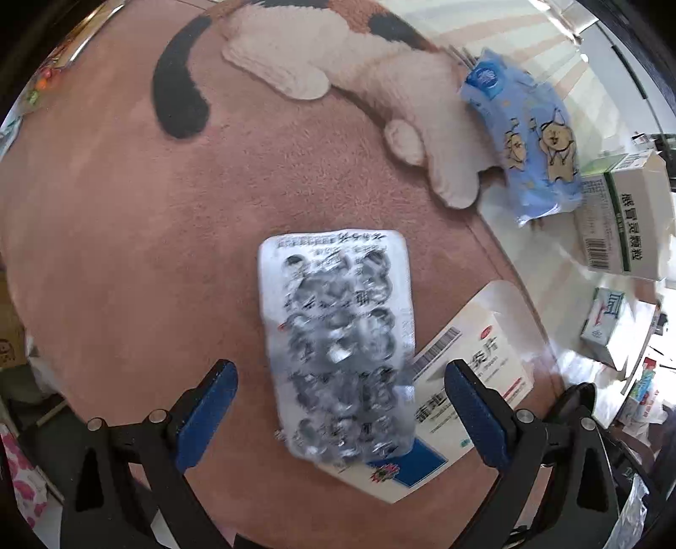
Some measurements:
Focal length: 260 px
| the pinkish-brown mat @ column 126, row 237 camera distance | 10.2 cm. |
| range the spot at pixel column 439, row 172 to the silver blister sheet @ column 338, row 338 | 10.1 cm. |
